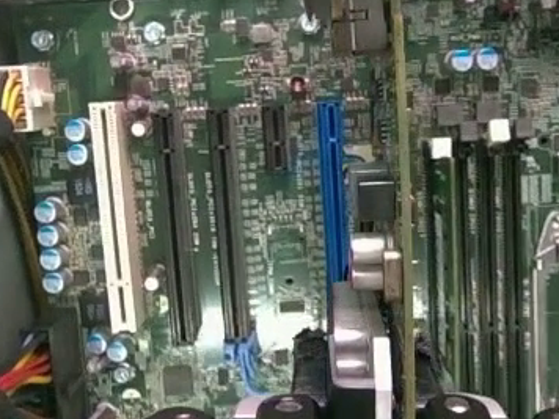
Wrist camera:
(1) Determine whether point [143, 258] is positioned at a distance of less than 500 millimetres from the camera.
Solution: yes
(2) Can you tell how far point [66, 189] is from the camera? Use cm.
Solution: 24.4 centimetres
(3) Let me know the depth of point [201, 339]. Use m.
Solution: 0.252 metres
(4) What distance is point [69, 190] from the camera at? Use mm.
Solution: 241 millimetres
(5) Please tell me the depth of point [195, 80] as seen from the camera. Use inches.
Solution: 9.3 inches
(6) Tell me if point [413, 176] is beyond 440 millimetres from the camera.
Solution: no
